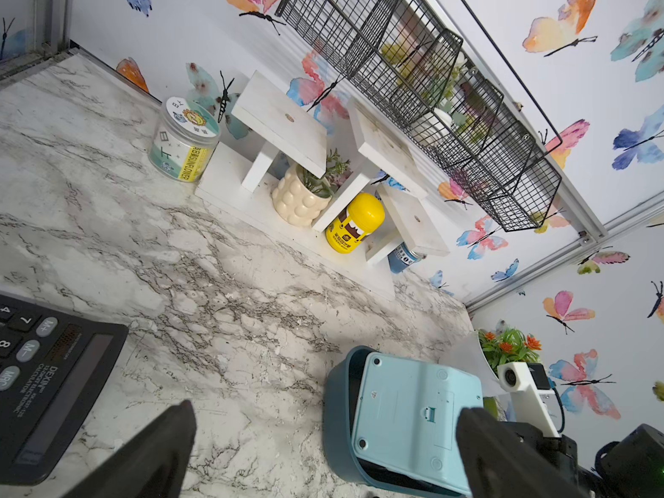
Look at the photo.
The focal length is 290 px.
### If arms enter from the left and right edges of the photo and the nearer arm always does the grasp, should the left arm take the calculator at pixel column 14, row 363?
Yes

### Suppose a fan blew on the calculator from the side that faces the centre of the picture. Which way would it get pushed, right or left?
Left

